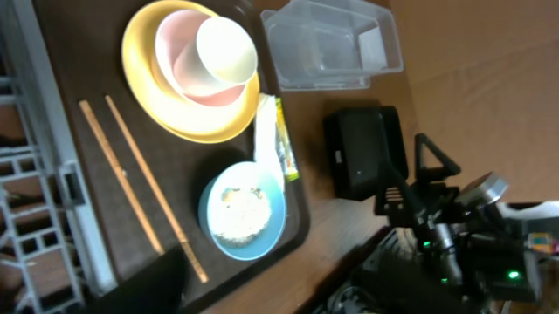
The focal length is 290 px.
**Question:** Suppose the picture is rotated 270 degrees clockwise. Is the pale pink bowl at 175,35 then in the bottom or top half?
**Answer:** Bottom.

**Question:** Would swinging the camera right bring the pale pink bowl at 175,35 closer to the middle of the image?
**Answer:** No.

